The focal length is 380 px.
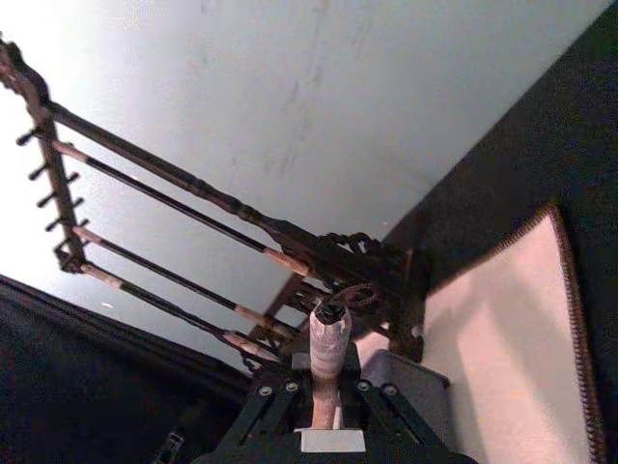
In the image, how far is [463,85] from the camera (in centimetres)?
33.2

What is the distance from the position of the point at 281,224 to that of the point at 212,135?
0.223m

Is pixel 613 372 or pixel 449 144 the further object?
pixel 449 144

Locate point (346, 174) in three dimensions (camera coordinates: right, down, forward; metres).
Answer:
(0.046, -0.068, 0.449)

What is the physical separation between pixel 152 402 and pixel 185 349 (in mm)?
161

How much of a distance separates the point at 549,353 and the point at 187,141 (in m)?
0.442

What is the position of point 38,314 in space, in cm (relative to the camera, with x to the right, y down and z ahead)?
(-76.2, 23.3, 106.8)

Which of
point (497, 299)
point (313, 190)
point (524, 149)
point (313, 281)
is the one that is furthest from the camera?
point (313, 190)

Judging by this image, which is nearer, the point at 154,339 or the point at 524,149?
the point at 524,149

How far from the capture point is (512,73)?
313mm

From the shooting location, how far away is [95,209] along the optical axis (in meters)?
0.677

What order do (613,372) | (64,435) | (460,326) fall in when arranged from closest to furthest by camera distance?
1. (613,372)
2. (460,326)
3. (64,435)

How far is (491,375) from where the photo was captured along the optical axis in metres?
0.201

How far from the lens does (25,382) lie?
0.967m

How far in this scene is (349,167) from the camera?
17.34 inches

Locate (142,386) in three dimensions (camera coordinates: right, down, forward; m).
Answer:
(-0.456, 0.427, 1.048)

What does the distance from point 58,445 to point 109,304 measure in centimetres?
34.6

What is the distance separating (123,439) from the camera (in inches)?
37.93

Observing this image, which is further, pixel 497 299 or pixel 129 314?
pixel 129 314

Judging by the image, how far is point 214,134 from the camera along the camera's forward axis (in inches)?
18.20

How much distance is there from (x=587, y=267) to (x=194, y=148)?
435mm

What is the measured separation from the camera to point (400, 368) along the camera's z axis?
8.70 inches

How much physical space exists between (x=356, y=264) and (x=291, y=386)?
174mm
